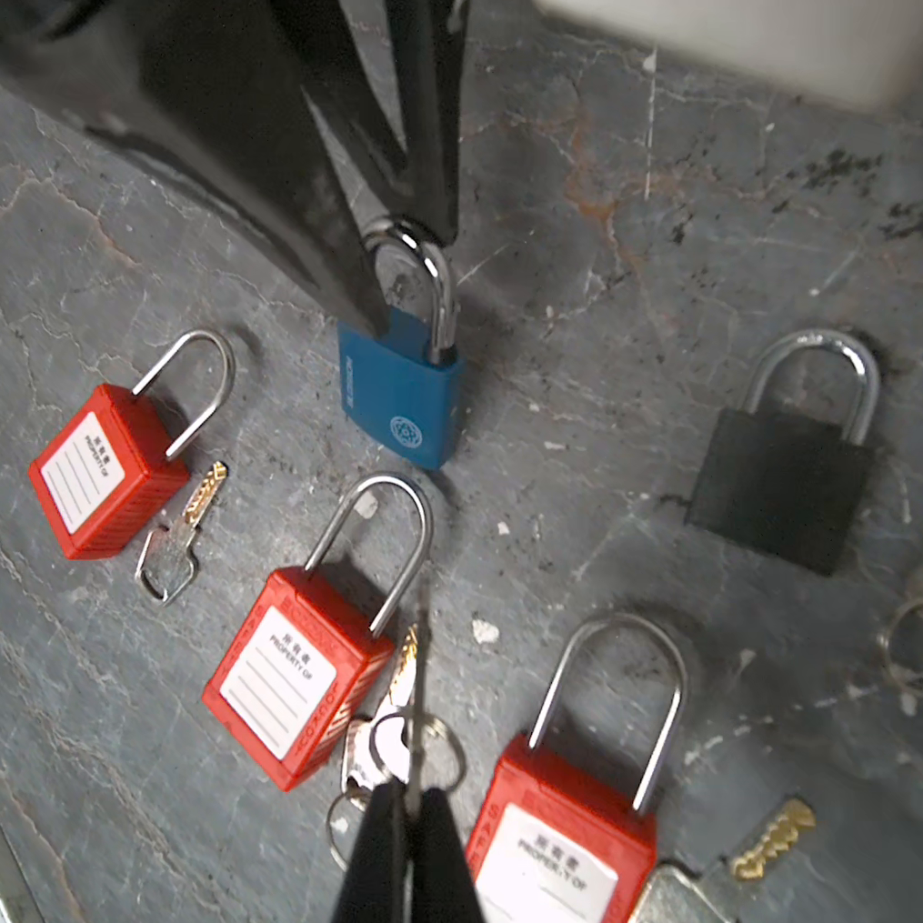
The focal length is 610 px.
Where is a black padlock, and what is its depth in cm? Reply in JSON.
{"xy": [787, 466], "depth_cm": 13.9}
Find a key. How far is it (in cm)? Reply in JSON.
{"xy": [169, 561], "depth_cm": 21.4}
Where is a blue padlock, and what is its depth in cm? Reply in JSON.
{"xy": [400, 371], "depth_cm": 16.4}
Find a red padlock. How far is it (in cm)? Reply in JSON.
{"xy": [564, 845], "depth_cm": 14.1}
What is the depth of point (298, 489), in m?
0.199
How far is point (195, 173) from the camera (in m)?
0.090
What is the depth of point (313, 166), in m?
0.102
